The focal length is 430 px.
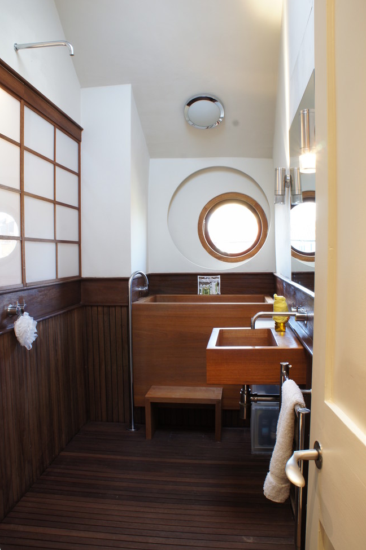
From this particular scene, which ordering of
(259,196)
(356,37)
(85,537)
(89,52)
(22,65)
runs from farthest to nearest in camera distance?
(259,196)
(89,52)
(22,65)
(85,537)
(356,37)

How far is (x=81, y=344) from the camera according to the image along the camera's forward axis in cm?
323

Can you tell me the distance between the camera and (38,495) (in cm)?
234

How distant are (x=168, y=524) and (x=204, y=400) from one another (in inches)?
37.4

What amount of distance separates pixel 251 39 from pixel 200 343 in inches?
87.1

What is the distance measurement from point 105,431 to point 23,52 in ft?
8.31

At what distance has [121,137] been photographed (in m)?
3.26

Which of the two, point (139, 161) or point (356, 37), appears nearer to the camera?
point (356, 37)

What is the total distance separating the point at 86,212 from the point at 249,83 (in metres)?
1.61

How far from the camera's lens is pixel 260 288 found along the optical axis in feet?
12.5

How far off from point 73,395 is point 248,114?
2.60 metres

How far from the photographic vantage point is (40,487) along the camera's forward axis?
7.92 ft

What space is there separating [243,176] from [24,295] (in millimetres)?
2365

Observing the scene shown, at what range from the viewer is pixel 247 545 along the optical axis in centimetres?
191

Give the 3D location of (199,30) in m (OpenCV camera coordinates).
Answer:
(0.12, -1.71, 2.98)

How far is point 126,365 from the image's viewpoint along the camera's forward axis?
3.31 m

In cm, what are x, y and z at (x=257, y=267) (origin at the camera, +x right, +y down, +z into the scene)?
(67, -7, 384)

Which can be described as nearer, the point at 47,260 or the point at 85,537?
the point at 85,537

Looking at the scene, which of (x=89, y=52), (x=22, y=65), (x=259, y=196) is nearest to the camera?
(x=22, y=65)

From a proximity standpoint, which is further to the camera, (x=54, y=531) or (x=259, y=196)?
(x=259, y=196)

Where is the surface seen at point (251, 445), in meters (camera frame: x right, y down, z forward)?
(0.44, 1.10, 2.76)

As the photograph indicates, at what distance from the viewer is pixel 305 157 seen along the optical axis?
1.90 metres

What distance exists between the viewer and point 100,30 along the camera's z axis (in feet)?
9.76
